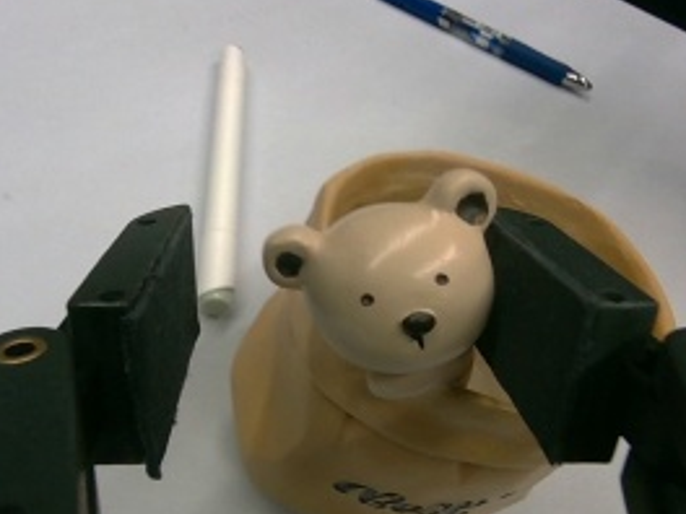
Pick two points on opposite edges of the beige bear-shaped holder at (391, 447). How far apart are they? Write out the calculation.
Physical size ≈ 10.0 cm
Edges: (284, 504), (550, 185)
Apparent size = sqrt((550 - 284)^2 + (504 - 185)^2) = 415 px
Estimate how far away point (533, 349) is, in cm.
8.0
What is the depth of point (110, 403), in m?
0.08
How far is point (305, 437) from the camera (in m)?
0.12
